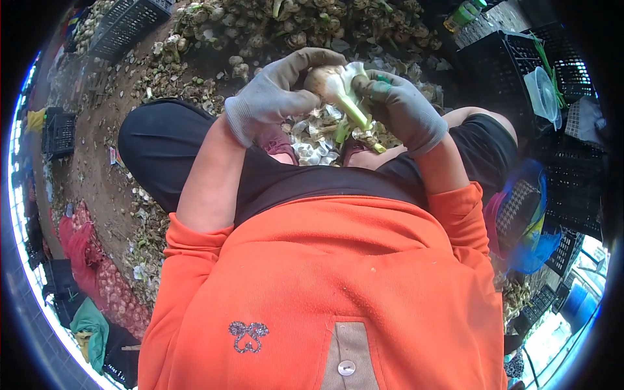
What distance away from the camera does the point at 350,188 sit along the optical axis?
233mm

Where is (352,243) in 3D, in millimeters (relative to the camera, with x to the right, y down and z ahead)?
(37, 36, 166)

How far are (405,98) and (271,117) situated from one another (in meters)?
0.154

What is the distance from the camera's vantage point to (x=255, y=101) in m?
0.188

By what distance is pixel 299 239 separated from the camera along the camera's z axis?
0.579ft

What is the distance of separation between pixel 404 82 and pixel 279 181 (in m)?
0.215

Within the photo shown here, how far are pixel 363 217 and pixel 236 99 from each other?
184mm

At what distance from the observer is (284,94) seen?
0.617ft

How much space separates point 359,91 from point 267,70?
0.114 metres

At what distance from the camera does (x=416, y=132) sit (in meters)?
0.210

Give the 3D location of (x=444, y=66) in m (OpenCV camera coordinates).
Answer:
(0.494, -0.494, 0.478)

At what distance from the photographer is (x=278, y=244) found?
0.175 m

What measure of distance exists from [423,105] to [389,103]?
42 millimetres

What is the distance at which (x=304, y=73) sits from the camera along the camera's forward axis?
210 millimetres

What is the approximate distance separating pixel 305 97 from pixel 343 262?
167mm

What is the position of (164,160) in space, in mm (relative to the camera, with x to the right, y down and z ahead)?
(-199, -57, 221)

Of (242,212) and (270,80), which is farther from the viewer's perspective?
(242,212)

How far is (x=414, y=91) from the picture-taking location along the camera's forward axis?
196 millimetres

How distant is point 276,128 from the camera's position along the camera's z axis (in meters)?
0.538
